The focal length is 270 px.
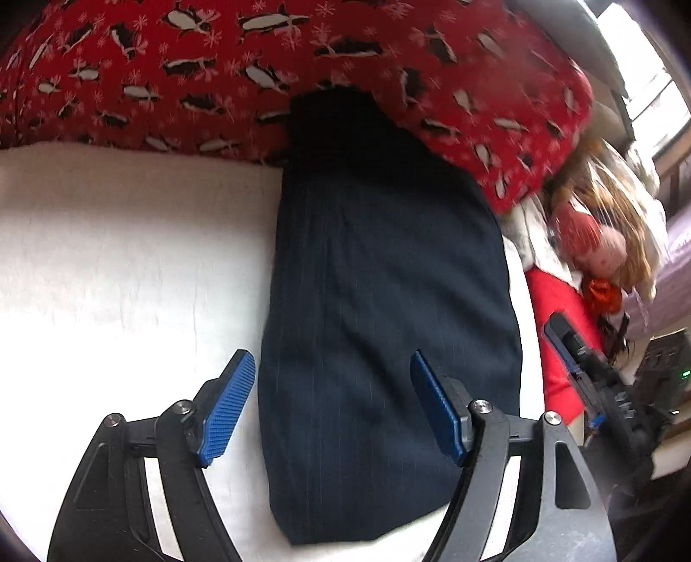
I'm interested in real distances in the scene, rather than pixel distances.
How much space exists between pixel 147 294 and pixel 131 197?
0.103 metres

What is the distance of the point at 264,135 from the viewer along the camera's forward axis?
286mm

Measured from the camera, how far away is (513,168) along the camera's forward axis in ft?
1.084

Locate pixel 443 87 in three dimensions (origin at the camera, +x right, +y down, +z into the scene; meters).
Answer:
(0.127, -0.226, 0.226)

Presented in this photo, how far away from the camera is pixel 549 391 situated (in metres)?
0.385

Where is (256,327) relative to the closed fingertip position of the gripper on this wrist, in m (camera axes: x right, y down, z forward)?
(-0.060, 0.000, 0.069)

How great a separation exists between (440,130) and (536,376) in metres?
0.399

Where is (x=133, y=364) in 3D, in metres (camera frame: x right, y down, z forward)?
(-0.145, 0.059, 0.145)

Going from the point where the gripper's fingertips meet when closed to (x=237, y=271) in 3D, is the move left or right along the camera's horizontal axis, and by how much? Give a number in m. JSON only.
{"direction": "left", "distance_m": 0.079}

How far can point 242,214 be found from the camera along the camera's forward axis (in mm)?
234

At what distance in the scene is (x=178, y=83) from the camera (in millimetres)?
192

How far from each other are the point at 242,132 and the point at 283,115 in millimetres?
58

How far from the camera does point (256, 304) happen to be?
207 millimetres

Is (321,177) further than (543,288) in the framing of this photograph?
No

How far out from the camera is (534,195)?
57.6cm

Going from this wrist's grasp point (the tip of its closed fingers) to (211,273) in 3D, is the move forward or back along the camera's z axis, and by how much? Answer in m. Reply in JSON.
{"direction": "forward", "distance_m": 0.070}

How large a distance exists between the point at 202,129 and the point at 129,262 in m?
0.195

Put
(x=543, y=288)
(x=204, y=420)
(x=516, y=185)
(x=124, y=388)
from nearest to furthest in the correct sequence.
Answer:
(x=204, y=420) < (x=124, y=388) < (x=516, y=185) < (x=543, y=288)

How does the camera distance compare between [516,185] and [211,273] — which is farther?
[516,185]

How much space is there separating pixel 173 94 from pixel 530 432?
15.28 inches

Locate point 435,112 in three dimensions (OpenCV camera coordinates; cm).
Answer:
(12.5, -20.8, 25.9)

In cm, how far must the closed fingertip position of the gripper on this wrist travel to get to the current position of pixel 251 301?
10.2

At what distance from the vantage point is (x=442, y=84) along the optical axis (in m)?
0.223

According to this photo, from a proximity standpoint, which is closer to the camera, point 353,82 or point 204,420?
point 204,420

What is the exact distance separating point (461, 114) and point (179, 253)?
35.0cm

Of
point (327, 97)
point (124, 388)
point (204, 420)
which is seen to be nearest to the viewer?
point (204, 420)

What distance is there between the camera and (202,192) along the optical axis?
22.5cm
